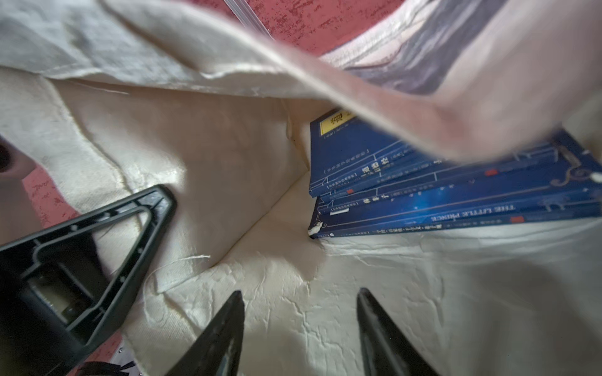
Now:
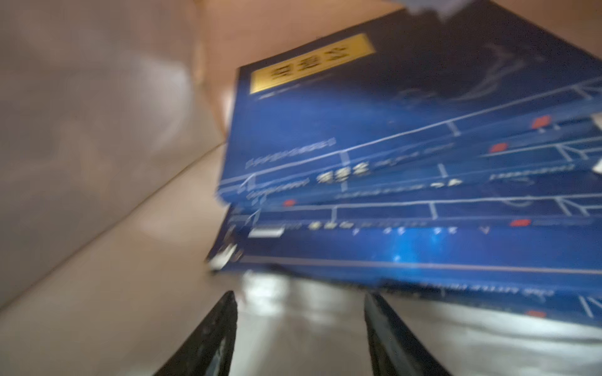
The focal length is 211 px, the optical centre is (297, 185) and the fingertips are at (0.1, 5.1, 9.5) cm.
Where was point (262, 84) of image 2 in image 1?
[326, 128]
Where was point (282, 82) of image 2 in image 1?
[337, 125]
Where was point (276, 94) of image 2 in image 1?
[335, 132]
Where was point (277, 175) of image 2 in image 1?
[340, 173]
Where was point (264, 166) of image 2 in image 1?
[332, 171]
